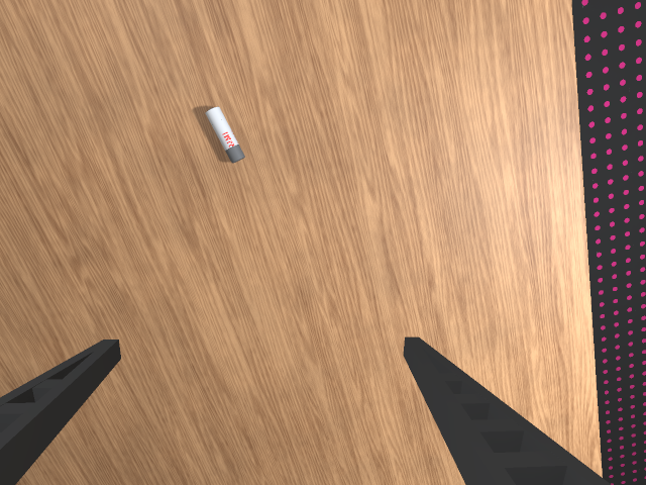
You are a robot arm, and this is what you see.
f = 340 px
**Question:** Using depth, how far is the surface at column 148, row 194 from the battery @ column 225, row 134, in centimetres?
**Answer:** 10.3

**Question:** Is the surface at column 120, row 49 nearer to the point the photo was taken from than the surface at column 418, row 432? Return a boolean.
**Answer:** true

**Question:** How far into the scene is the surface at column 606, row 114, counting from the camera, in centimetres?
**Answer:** 99.7

